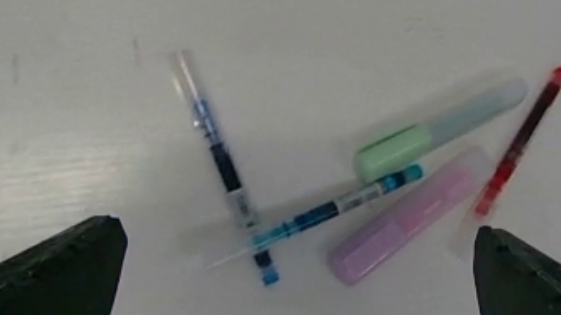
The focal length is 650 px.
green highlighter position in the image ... (434, 130)
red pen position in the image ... (520, 141)
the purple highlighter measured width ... 2.4 centimetres
